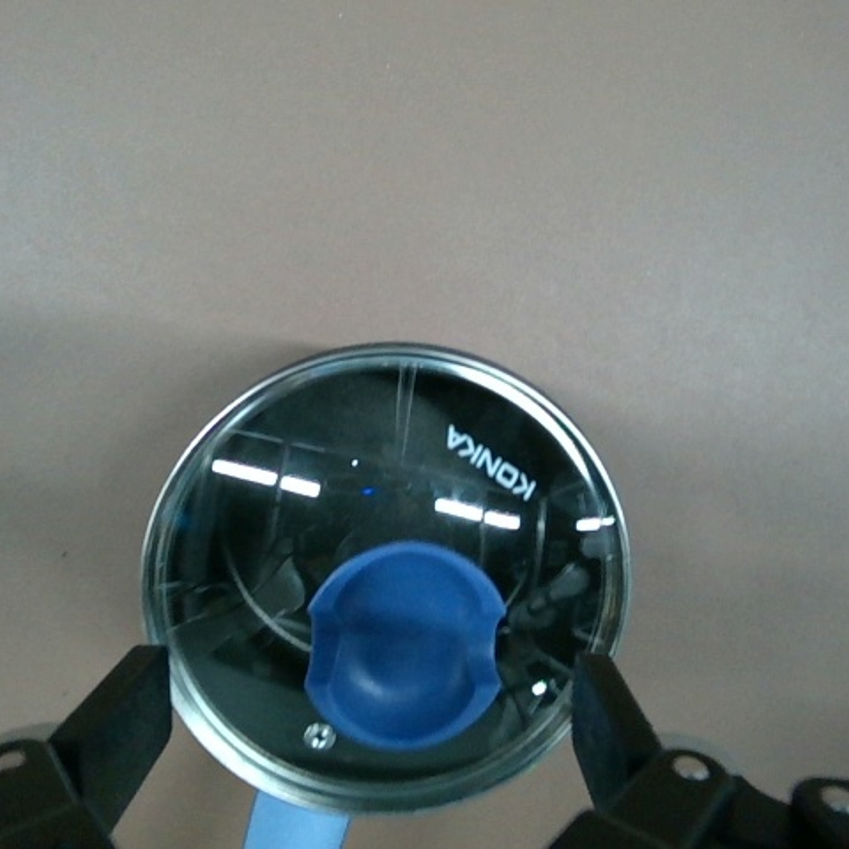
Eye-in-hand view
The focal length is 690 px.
The blue knob at (404, 644) measures 4.8 centimetres across.
The physical width of the lid at (386, 602) comes out to 16.3 centimetres.
The distance from the camera to the lid at (386, 602) is 18.3 centimetres.
Straight-line distance, the word KONKA at (492, 466) to the blue knob at (404, 644): 7.3 centimetres.
Looking at the word KONKA at (492, 466) and the blue knob at (404, 644), what sits nearer the lens is the blue knob.
